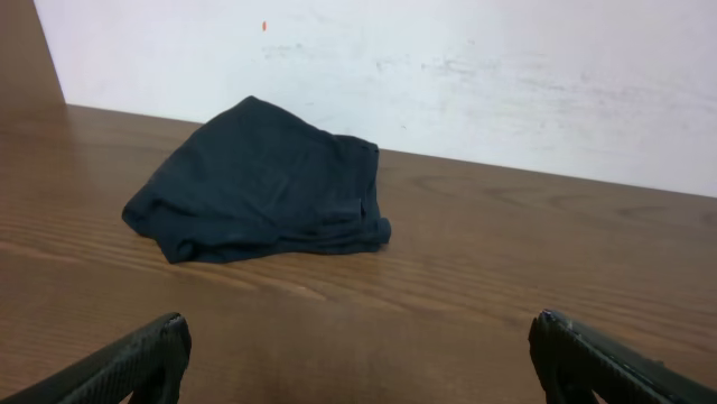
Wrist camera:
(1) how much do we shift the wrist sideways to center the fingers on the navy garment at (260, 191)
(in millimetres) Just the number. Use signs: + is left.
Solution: 112
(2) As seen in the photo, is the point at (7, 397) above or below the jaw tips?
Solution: below
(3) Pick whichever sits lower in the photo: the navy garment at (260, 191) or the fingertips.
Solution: the fingertips
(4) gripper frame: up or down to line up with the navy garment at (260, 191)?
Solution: down
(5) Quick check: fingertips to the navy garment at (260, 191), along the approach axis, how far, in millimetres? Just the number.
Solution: 297
